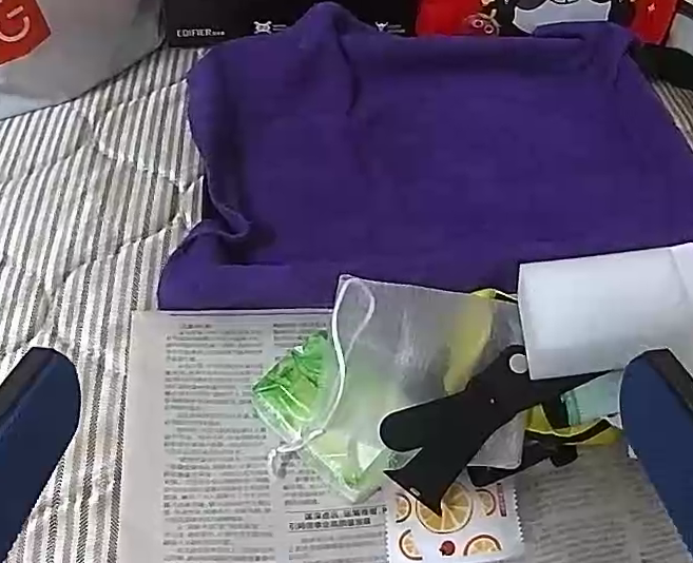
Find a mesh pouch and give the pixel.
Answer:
[416,355]

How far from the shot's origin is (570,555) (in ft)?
0.925

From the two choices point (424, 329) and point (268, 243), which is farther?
point (268, 243)

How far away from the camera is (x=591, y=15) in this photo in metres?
0.479

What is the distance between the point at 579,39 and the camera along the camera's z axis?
1.537ft

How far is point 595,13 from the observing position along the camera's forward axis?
18.81 inches

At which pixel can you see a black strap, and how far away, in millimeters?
[458, 429], 301 millimeters

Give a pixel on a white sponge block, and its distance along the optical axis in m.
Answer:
[616,318], 0.285 m

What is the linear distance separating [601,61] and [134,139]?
1.205 feet

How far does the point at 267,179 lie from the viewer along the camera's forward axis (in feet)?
1.358

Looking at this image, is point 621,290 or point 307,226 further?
point 307,226

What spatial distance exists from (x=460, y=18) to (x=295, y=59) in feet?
0.474

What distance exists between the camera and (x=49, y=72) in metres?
0.422

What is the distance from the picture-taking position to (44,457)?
0.098 metres

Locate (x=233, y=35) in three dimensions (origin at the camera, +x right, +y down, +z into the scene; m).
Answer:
(-0.093, -0.198, 0.495)

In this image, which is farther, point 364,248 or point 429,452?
point 364,248

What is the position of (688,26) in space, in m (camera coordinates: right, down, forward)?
(0.304, -0.213, 0.482)

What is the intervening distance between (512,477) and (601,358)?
73 millimetres

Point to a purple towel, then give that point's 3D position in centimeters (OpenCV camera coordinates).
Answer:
[437, 155], at (6.2, -8.5, 43.3)

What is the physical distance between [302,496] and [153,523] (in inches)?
2.84

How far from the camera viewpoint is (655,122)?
432 millimetres
